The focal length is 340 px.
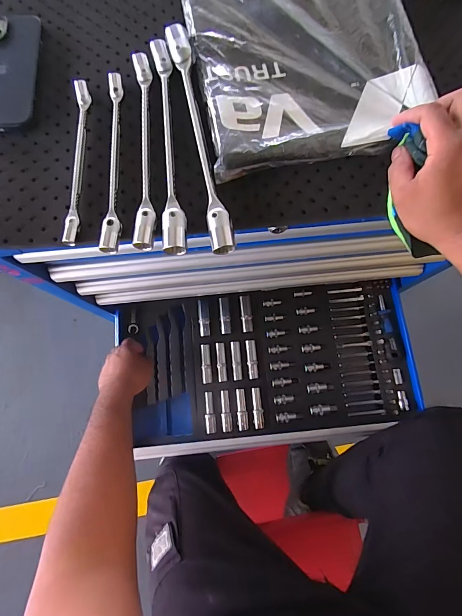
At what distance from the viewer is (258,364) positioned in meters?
0.70

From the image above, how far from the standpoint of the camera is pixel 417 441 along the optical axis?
0.47 meters

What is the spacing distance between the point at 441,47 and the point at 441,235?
0.25 metres

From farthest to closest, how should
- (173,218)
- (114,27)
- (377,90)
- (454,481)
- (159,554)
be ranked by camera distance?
1. (159,554)
2. (454,481)
3. (114,27)
4. (377,90)
5. (173,218)

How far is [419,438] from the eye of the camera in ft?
1.56

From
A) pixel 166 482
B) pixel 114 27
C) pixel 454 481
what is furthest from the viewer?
pixel 166 482

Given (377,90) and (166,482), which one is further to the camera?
(166,482)

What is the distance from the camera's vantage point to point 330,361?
2.287 ft

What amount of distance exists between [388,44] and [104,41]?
0.32 metres

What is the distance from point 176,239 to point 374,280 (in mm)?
539

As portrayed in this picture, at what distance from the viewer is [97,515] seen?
347 millimetres

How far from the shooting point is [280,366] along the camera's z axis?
2.285ft

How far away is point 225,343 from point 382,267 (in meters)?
0.35

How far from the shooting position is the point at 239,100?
1.117 feet

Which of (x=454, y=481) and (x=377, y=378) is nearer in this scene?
(x=454, y=481)

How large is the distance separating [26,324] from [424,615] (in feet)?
4.57

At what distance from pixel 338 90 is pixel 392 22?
0.10 m

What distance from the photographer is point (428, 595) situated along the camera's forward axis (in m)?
0.38

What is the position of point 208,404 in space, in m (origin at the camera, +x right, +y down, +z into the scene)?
(-0.045, 0.190, 0.683)

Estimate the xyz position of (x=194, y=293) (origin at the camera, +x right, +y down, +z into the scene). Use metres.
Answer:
(-0.074, -0.030, 0.693)

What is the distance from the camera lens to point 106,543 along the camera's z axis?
0.33 meters

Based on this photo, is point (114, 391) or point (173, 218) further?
point (114, 391)

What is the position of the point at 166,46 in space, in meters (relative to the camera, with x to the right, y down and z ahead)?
(-0.071, -0.288, 0.361)
